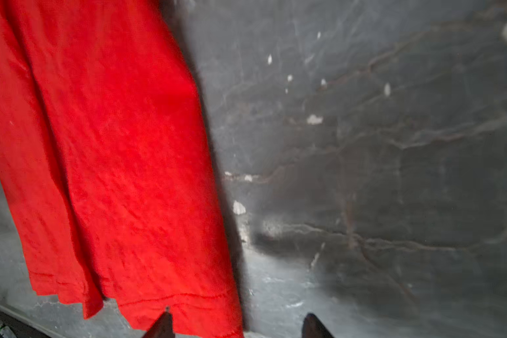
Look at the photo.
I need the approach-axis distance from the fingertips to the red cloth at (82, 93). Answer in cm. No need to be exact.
9 cm.
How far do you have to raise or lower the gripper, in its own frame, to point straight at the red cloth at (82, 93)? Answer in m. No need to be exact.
0.08 m up.
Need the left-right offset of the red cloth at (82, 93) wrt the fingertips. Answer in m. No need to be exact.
0.10 m left.
